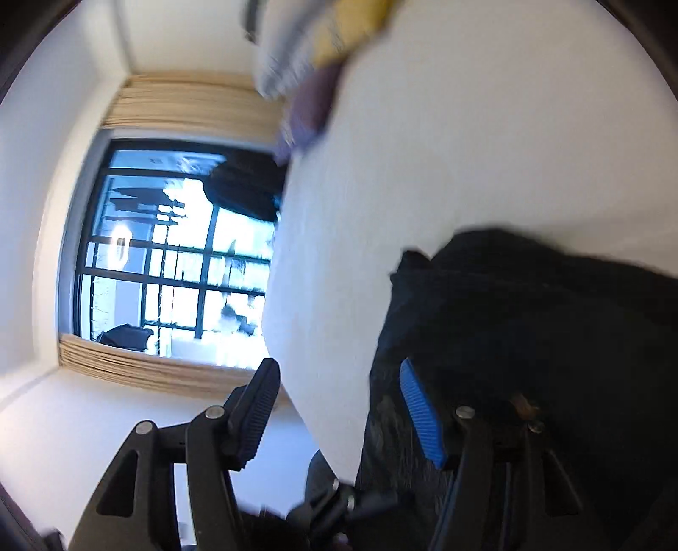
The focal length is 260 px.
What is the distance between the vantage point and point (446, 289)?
136 mm

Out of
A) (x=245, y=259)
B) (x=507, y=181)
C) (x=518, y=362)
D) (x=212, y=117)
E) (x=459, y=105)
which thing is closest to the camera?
(x=518, y=362)

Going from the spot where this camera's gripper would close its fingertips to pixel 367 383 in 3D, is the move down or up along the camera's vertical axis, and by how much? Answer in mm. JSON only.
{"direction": "down", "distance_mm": 61}

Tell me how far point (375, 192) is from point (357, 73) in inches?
17.16

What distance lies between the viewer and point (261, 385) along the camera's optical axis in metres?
0.089

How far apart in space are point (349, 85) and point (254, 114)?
1772 millimetres

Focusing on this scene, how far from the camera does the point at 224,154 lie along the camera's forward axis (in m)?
1.917

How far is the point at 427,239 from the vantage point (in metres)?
0.220

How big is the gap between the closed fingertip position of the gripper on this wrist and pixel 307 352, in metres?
0.373

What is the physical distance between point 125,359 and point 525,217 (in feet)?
7.304

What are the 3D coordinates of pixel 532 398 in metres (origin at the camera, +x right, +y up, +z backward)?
(0.088, -0.048, -0.089)

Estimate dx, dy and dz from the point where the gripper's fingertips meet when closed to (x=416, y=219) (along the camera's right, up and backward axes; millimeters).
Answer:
(73, 109, -108)

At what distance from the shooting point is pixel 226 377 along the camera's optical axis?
5.629ft

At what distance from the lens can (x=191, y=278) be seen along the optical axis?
8.270 ft

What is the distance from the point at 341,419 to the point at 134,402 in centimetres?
195.8

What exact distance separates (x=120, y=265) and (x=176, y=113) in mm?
1761

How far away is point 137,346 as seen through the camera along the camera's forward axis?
78.84 inches

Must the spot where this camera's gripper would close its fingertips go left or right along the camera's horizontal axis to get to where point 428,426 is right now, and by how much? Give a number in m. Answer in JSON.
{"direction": "right", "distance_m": 0.029}

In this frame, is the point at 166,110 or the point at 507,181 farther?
the point at 166,110

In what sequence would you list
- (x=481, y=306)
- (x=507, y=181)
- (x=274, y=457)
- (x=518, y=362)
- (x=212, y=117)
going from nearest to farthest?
(x=518, y=362) → (x=481, y=306) → (x=507, y=181) → (x=274, y=457) → (x=212, y=117)

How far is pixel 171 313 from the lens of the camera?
258.2cm

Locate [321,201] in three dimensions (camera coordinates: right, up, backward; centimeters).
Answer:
(-4.1, 20.6, -54.9)

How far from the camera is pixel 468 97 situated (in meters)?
0.169

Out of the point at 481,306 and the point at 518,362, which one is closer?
the point at 518,362

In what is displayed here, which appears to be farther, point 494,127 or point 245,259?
point 245,259

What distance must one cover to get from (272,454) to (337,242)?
1481 mm

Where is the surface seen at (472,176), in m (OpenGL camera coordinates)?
(0.104, 0.094, -0.172)
